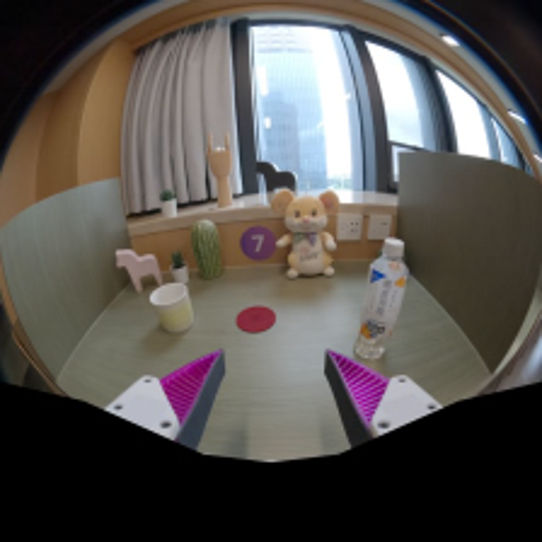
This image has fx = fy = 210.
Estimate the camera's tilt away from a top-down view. about 64 degrees
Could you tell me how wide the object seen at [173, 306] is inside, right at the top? about 8.7 cm
